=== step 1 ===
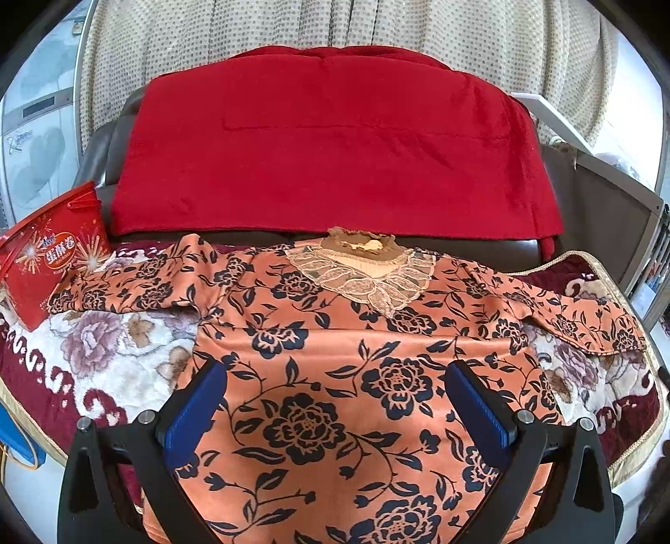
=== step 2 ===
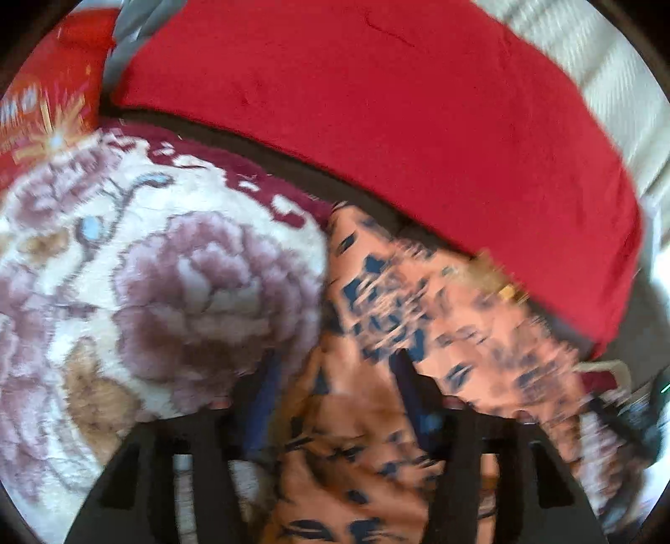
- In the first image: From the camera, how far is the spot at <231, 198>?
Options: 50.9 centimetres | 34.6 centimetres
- 50.9 centimetres
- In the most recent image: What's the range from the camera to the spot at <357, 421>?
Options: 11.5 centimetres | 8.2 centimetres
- 11.5 centimetres
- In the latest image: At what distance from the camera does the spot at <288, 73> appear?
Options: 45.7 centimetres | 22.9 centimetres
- 22.9 centimetres
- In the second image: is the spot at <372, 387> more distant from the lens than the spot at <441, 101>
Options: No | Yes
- No
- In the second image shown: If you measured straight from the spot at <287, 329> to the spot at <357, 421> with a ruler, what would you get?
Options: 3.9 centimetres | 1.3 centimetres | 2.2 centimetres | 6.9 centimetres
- 6.9 centimetres
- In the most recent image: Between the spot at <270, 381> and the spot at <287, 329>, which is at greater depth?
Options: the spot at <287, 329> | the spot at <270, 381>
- the spot at <287, 329>
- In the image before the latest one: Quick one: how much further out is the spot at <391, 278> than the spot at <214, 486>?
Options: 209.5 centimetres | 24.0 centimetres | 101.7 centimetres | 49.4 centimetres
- 24.0 centimetres
